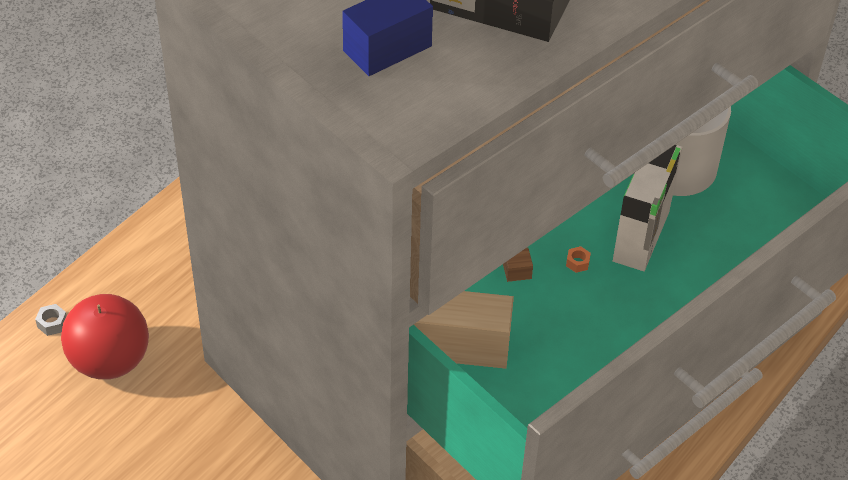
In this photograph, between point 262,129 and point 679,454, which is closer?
point 262,129

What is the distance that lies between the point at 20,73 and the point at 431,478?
62.10 inches

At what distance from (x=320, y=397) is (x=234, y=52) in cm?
34.6

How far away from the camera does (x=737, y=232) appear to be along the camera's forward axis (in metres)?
1.45

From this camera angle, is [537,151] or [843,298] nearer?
[537,151]

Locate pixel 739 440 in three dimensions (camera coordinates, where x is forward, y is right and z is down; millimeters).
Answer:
(1513, 293, 186)

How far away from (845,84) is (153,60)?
1156mm

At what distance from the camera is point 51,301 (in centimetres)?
160.1

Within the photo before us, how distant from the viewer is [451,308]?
1.32m

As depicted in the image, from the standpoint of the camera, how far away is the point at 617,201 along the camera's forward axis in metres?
1.47

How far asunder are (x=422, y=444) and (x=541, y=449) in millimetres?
322

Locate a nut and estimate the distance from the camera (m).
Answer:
[48, 314], 1.583 m

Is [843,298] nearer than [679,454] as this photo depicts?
No

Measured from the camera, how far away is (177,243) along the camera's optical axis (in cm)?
165.2

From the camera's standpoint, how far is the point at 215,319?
147.3 cm

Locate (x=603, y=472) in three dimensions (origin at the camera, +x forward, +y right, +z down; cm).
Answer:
(142.5, 15.7, 20.3)

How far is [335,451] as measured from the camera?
4.621ft

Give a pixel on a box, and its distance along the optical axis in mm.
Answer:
(646, 209), 1358 mm

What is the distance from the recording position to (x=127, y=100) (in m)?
2.66
